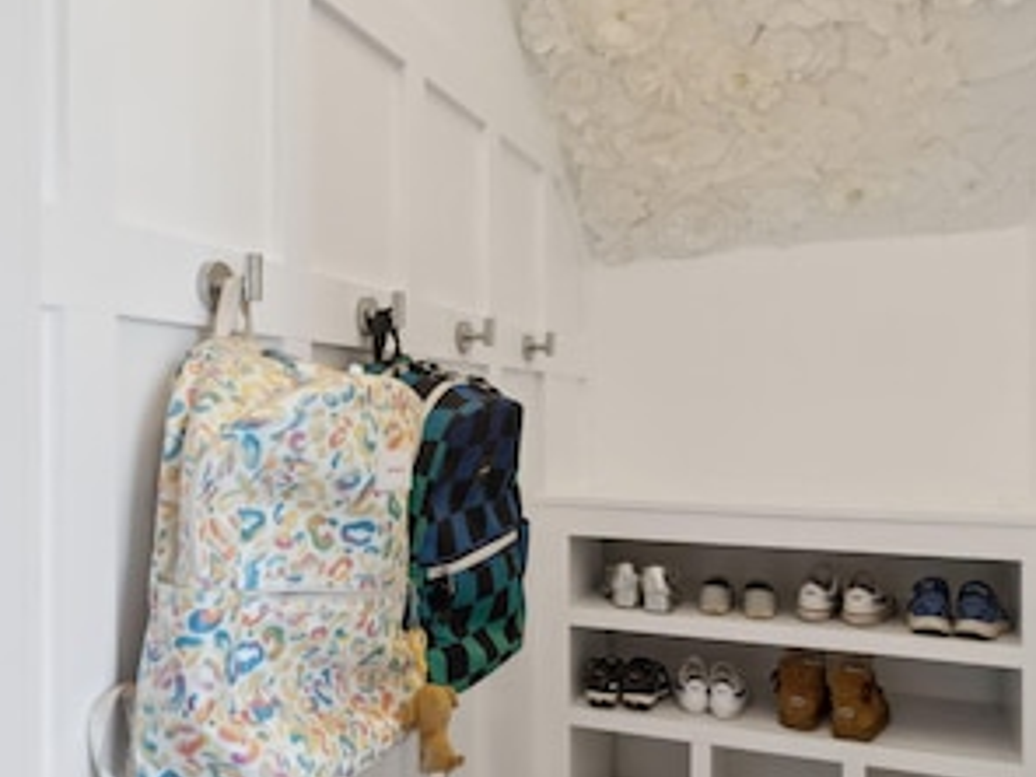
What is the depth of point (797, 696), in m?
1.81
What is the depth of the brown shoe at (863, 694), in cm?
175.7
